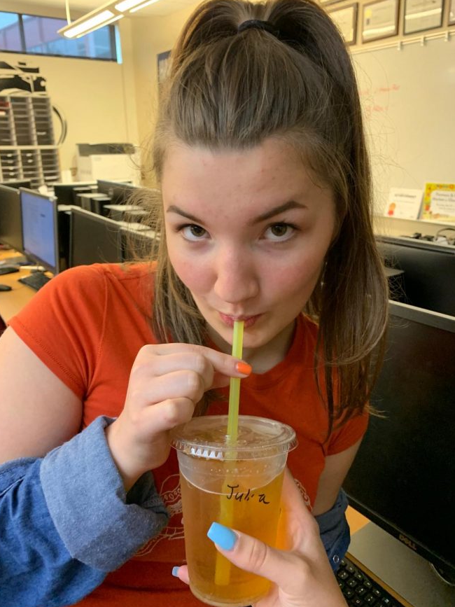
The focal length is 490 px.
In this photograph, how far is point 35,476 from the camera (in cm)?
64

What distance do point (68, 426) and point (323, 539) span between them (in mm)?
527

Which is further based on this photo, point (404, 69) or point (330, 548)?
point (404, 69)

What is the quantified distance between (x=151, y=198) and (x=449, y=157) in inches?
131

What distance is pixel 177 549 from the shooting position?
82 centimetres

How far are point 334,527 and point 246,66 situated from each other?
0.84 metres

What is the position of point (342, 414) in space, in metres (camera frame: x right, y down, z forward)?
(0.22, 0.21, 0.93)

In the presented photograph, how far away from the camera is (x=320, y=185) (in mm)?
688

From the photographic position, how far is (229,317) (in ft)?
2.37

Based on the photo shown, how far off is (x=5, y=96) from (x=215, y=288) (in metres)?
5.86

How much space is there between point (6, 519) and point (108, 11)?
4176 mm

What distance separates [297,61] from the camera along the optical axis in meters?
0.70

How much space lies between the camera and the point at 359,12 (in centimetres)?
397

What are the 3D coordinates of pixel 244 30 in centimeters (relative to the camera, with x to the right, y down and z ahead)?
(3, -40, 73)

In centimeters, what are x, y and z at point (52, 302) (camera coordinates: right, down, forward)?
(-28, 0, 79)

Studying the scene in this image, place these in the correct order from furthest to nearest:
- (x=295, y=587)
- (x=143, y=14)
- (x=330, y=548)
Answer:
(x=143, y=14) → (x=330, y=548) → (x=295, y=587)

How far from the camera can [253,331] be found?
0.74 meters

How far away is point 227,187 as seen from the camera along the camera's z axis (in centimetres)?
62

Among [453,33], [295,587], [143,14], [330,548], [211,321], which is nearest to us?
[295,587]

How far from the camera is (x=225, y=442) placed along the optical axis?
0.61 meters

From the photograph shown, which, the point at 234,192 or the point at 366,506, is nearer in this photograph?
the point at 234,192

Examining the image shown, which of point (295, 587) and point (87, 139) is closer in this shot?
point (295, 587)

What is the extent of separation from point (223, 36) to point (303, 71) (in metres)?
0.15
